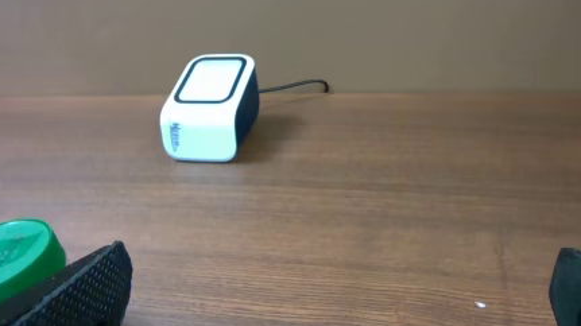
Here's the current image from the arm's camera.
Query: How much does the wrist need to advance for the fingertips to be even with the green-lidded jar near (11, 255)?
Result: 12.1 cm.
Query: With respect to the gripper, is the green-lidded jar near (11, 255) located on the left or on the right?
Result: Left.
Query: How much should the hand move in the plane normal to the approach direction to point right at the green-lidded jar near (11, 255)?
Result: Left by 19.4 cm, down by 11.3 cm.
